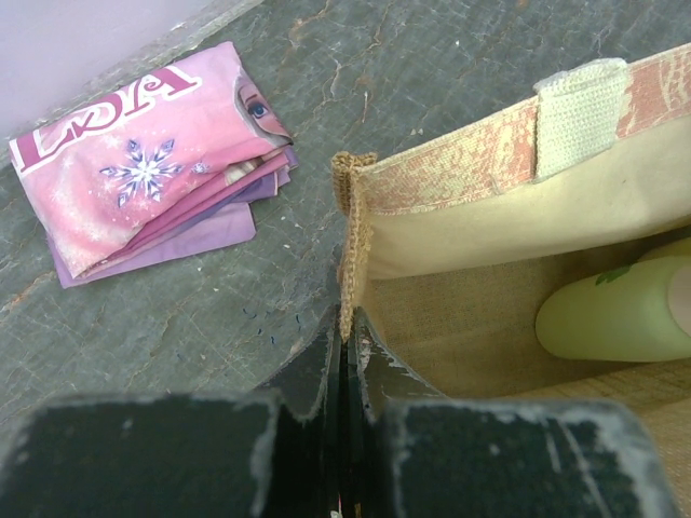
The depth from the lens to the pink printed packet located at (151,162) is 353 mm.
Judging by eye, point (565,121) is 142 mm from the camera.
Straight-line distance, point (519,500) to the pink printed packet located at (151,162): 383 mm.
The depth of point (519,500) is 29 mm.
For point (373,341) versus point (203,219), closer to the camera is point (373,341).
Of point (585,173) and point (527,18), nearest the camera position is point (585,173).
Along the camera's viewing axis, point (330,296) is 370 mm out.
